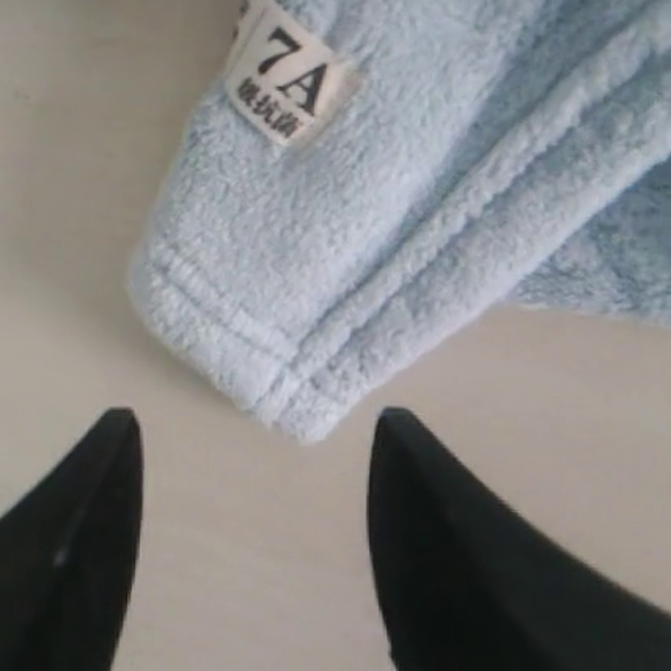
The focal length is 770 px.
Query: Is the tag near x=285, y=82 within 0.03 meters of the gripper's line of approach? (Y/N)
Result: N
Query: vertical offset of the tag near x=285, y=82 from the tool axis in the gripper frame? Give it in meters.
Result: The gripper's vertical error to the tag near x=285, y=82, expressed in its own frame, is 0.052 meters up.
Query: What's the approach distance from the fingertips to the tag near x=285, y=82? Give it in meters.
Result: The fingertips would draw level with the tag near x=285, y=82 after a forward move of 0.052 meters.
